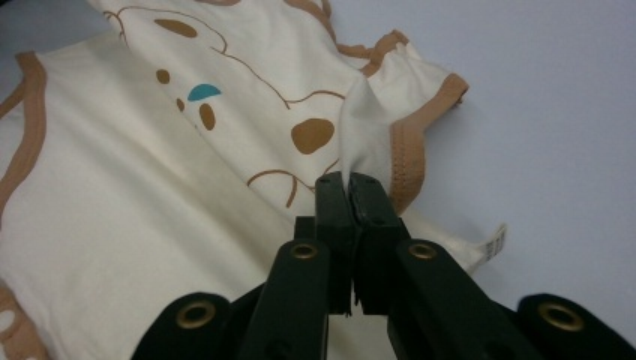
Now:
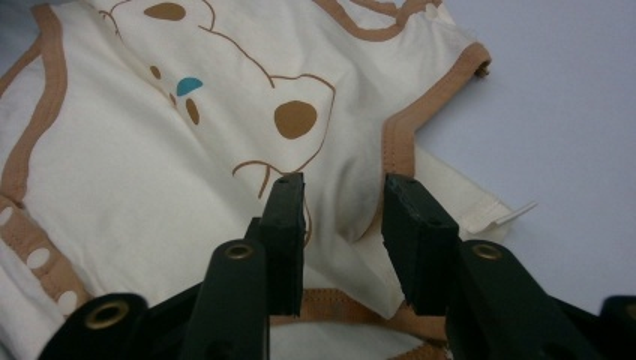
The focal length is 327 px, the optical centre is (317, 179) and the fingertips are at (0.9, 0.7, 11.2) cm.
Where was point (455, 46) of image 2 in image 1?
[435, 76]
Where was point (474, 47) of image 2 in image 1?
[453, 76]
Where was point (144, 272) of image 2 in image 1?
[109, 335]
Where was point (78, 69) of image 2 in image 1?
[57, 119]
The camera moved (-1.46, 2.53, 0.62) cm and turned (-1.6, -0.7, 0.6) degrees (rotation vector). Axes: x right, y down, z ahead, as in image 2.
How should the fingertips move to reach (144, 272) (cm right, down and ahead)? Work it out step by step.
Same point in image 1: (109, 335)
Lens distortion: small
Without the rotation = (109, 335) rotated by (1.6, 0.7, -0.6) degrees = (119, 325)
Shift in y = 325 − 272 = 53 px
Pixels from centre = 325 − 179 = 146 px
Depth = (focal length × move down − pixels from centre × move ahead) / shift = (327 × 2.53 − 146 × 0.62) / 53 = (827.31 − 90.52) / 53 = 736.79 / 53 = 13.9 cm
Right of the camera = (x − centre x) × depth / focal length = (144 − 317) × 13.9 / 327 = -7.4 cm
Down from the camera = (y − centre y) × depth / focal length = (272 − 179) × 13.9 / 327 = 4.0 cm
Offset = (right, down, depth) − fingertips = (-7.4, 4.0, 13.9) − (0.9, 0.7, 11.2) = (-8.3, 3.3, 2.7) cm
Between the fingers? no
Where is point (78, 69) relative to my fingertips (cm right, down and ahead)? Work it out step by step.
Same point in image 1: (57, 119)
Lens distortion: small
Without the rotation = (57, 119) rotated by (1.6, 0.7, -0.6) degrees = (61, 113)
Shift in y = 113 − 69 = 44 px
Pixels from centre = 113 − 179 = -66 px
Depth = (focal length × move down − pixels from centre × move ahead) / shift = (327 × 2.53 − (-66) × 0.62) / 44 = (827.31 − (-40.92)) / 44 = 868.23 / 44 = 19.7 cm
Right of the camera = (x − centre x) × depth / focal length = (78 − 317) × 19.7 / 327 = -14.4 cm
Down from the camera = (y − centre y) × depth / focal length = (69 − 179) × 19.7 / 327 = -6.6 cm
Offset = (right, down, depth) − fingertips = (-14.4, -6.6, 19.7) − (0.9, 0.7, 11.2) = (-15.3, -7.3, 8.5) cm
Between the fingers? no
